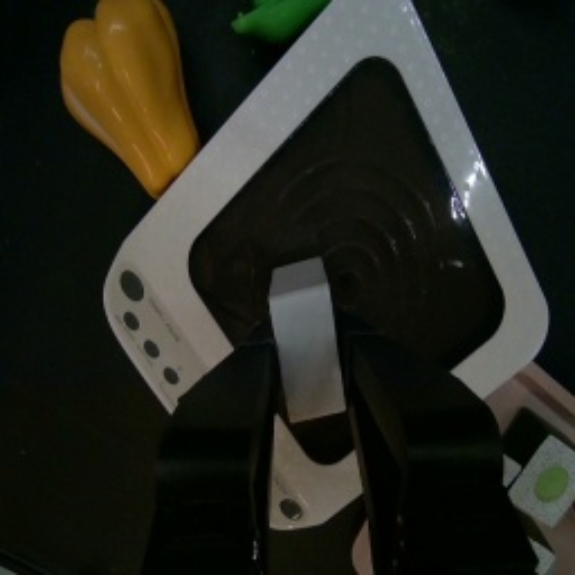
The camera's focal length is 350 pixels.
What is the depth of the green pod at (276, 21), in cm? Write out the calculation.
Physical size ≈ 3.6 cm
Opposite edges: (234, 21), (311, 21)
Size in pixels = 311 - 234 = 77 px
Distance from the camera = focal length × physical size / size in pixels = 350 × 3.6 / 77 = 16.4 cm
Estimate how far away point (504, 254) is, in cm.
17.9
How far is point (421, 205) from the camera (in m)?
0.180
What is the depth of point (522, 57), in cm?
16.9
